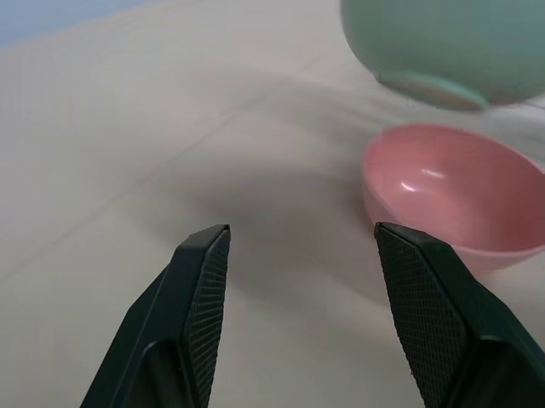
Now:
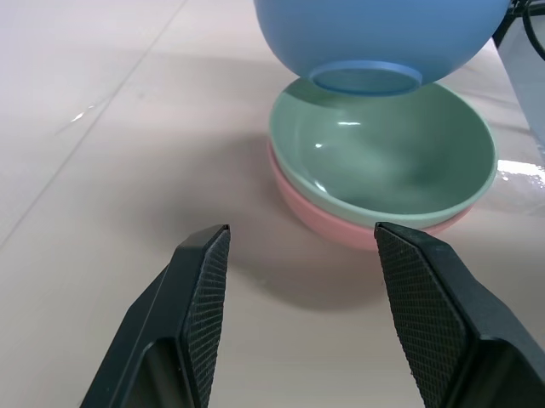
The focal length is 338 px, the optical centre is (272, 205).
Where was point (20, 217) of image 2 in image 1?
[154, 175]
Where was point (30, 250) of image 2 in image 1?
[152, 198]
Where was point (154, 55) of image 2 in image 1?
[289, 89]
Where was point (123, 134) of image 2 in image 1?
[245, 139]
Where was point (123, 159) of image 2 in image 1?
[239, 156]
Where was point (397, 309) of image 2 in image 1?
on the gripper
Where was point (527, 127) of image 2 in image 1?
out of view
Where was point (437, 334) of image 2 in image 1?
on the gripper
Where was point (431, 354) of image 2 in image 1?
on the gripper
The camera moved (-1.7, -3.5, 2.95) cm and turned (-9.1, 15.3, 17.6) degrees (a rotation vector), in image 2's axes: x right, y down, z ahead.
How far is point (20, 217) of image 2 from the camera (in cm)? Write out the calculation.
Match in image 1: (154, 175)
Lens distortion: small
With the camera's turn undone = (154, 175) rotated by (9.1, -15.3, -17.6) degrees = (23, 171)
Parallax in y = 171 - 217 = -46 px
Pixels from centre = 171 - 205 = -34 px
Depth = (focal length × move down - pixels from centre × move ahead) / parallax = (338 × (-3.5) - (-34) × 2.95) / (-46) = (-1183 - (-100.3)) / (-46) = -1082.7 / (-46) = 23.5 cm
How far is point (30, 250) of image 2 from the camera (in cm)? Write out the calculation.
Match in image 1: (152, 198)
Lens distortion: small
With the camera's turn undone = (152, 198) rotated by (9.1, -15.3, -17.6) degrees = (32, 197)
Parallax in y = 197 - 250 = -53 px
Pixels from centre = 197 - 205 = -8 px
Depth = (focal length × move down - pixels from centre × move ahead) / parallax = (338 × (-3.5) - (-8) × 2.95) / (-53) = (-1183 - (-23.6)) / (-53) = -1159.4 / (-53) = 21.9 cm
